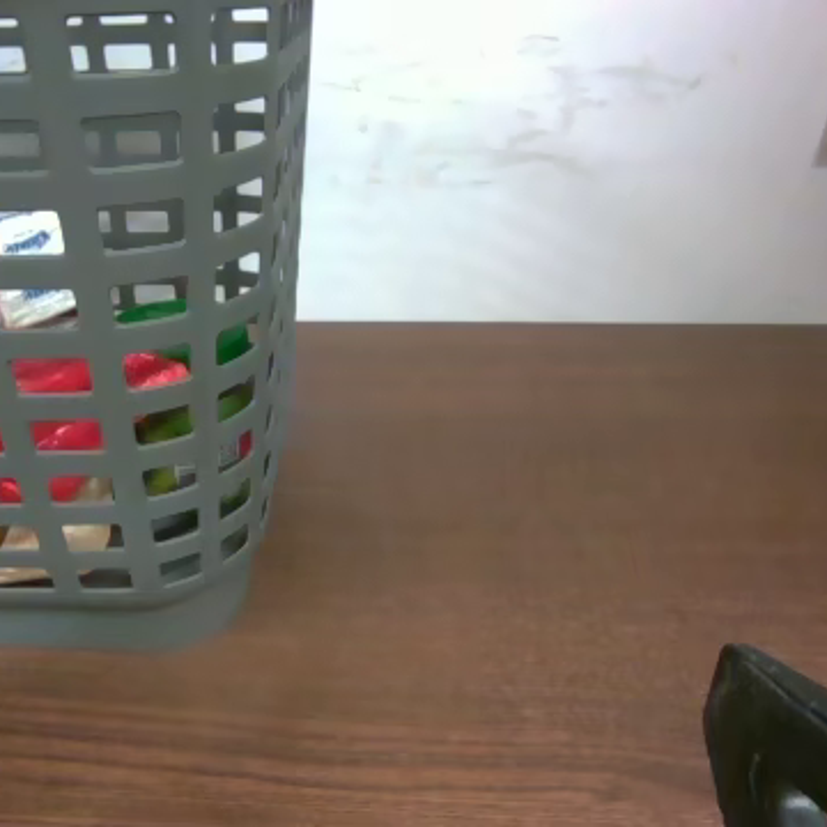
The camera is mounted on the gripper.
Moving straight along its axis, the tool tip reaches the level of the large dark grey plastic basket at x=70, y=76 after 123 millimetres.
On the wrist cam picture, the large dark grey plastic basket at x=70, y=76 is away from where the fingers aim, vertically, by 70 millimetres up.
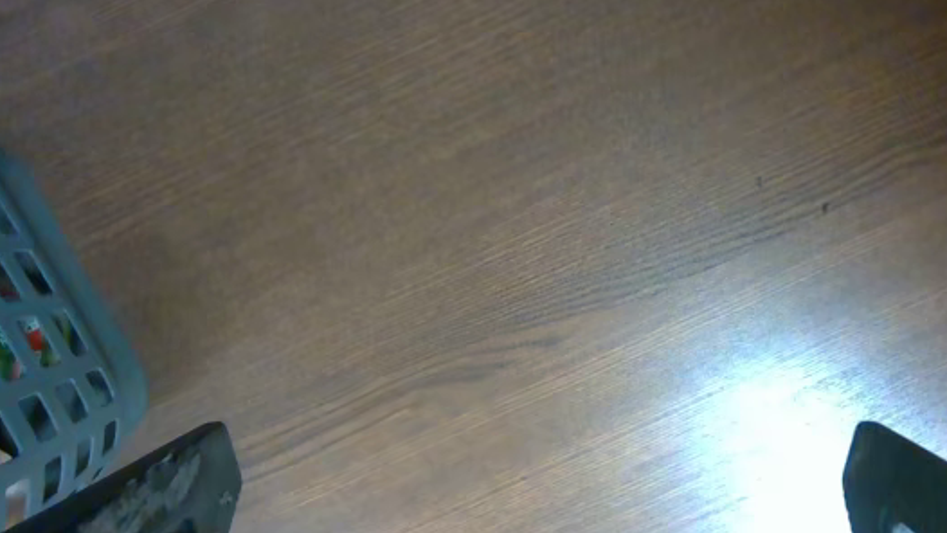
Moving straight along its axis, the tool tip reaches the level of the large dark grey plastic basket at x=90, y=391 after 170 millimetres.
